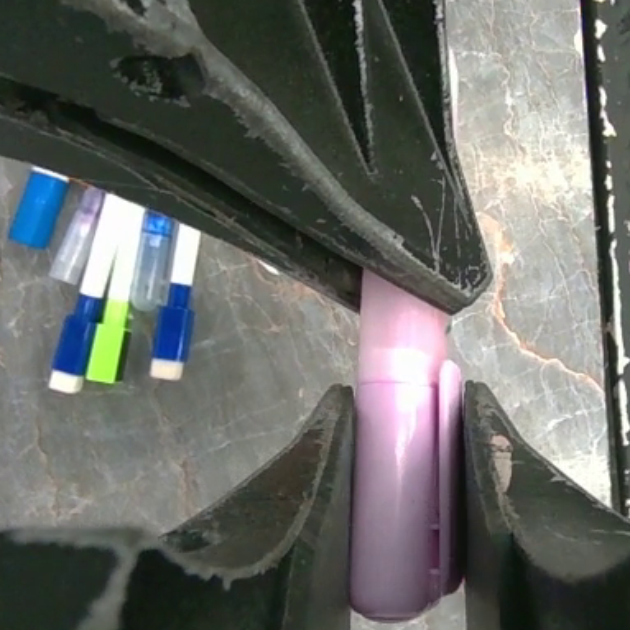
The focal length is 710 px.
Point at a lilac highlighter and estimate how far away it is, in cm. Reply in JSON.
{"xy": [405, 565], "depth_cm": 12.0}
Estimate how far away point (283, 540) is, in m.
0.073
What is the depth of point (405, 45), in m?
0.116
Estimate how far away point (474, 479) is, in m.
0.105
